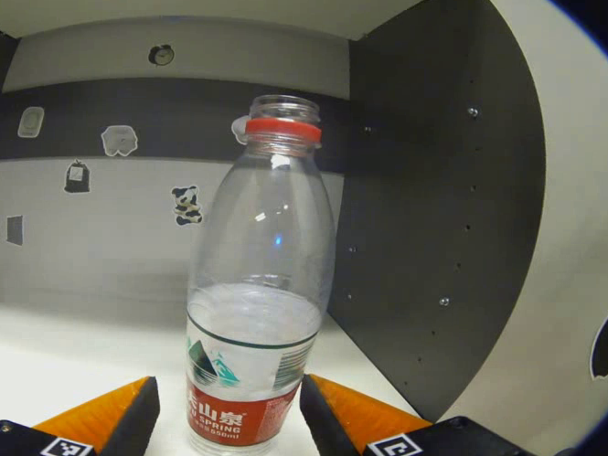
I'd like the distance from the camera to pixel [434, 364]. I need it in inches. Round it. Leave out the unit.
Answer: 7
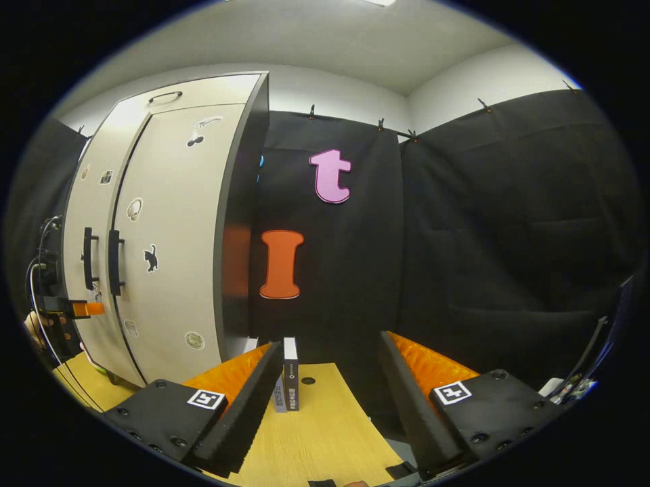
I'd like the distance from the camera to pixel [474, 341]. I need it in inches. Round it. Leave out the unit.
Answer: 24
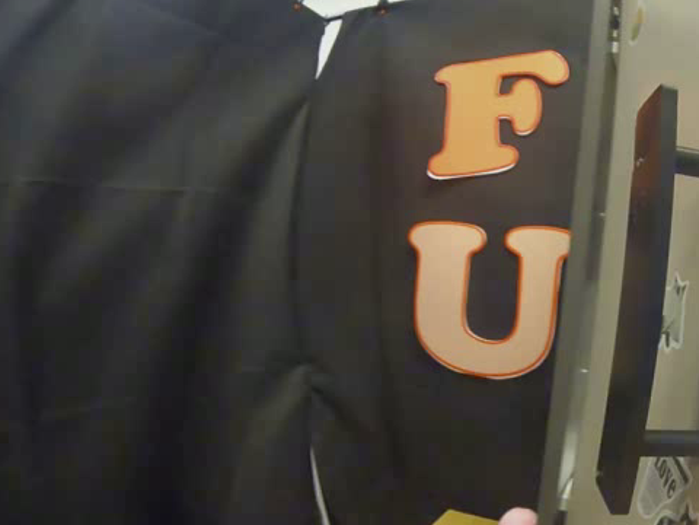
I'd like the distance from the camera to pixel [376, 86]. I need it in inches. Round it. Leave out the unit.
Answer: 40
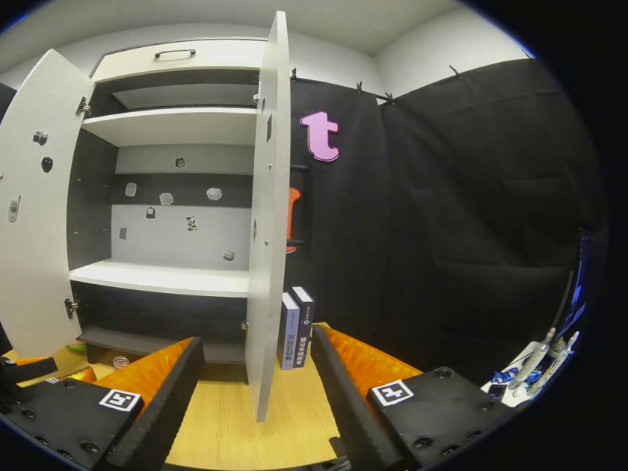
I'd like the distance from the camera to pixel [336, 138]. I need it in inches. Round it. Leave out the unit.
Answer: 41
